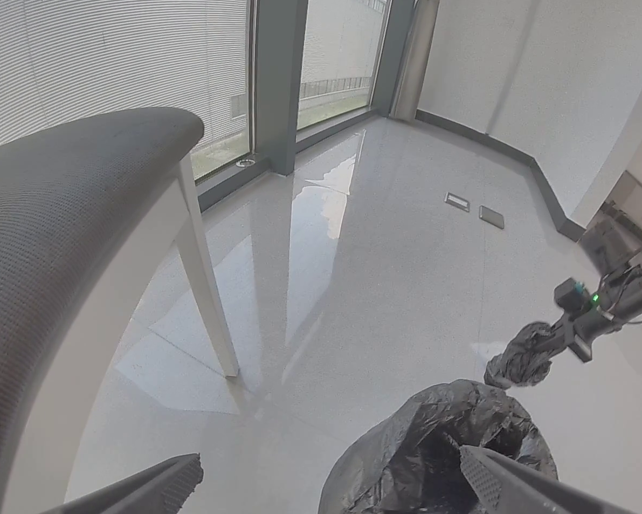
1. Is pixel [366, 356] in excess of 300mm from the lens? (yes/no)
Yes.
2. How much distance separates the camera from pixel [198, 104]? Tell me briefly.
Roughly 790mm.
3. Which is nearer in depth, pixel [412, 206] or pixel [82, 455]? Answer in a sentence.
I'd say pixel [82, 455].
